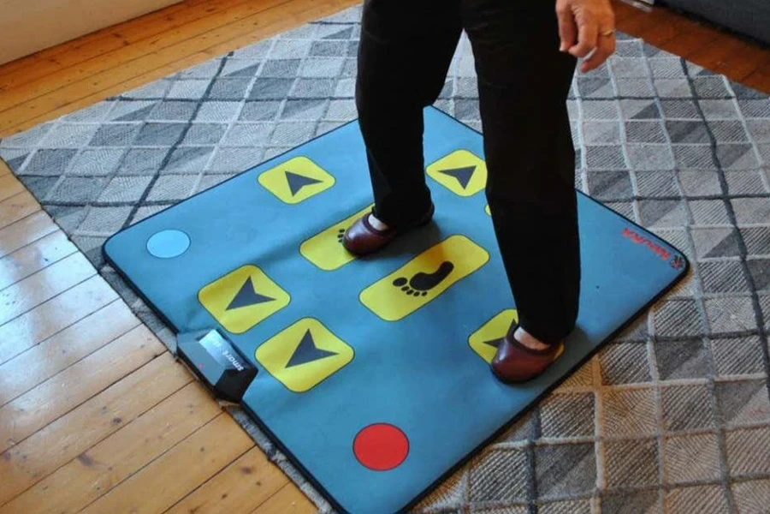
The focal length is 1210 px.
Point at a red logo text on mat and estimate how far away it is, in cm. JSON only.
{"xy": [647, 243], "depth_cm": 295.4}
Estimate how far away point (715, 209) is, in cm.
308.0
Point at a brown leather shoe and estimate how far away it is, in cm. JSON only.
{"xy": [374, 236], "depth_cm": 291.4}
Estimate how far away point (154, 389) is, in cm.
269.5
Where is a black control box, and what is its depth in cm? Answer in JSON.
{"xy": [216, 362], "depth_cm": 267.9}
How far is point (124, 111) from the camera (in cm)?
347.3
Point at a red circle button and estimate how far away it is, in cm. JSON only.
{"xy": [381, 446], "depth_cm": 254.8}
